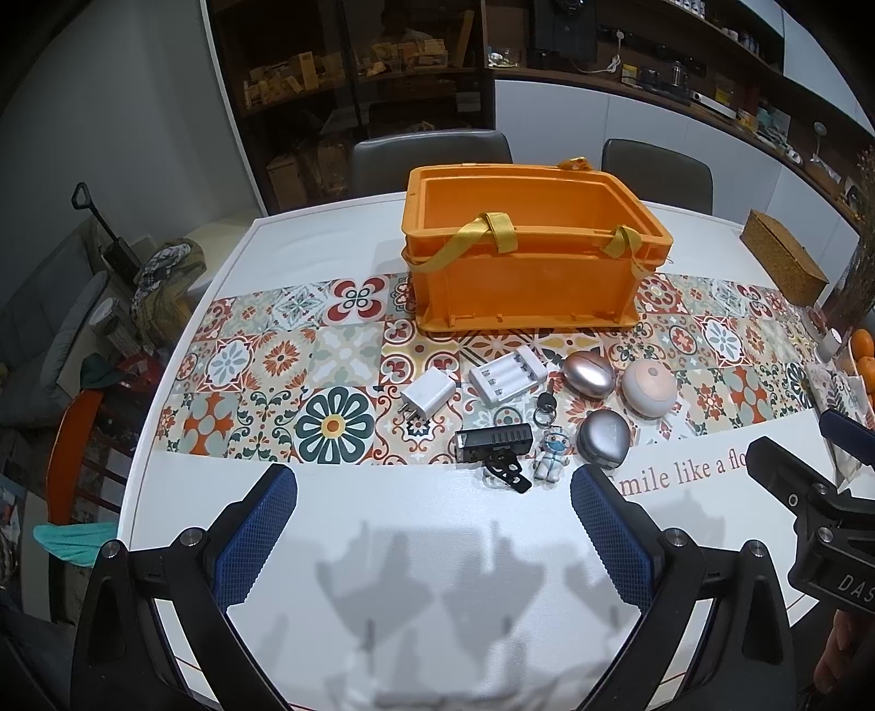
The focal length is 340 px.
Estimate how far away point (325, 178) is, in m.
1.100
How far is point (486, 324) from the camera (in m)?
0.394
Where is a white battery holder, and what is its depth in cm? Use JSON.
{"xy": [508, 376], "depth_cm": 36.2}
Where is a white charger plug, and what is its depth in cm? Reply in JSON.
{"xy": [428, 393], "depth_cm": 33.8}
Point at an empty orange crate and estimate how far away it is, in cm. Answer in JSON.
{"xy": [525, 273], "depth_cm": 33.4}
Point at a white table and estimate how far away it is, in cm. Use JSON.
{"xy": [437, 574], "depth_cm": 25.8}
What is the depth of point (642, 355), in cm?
37.1
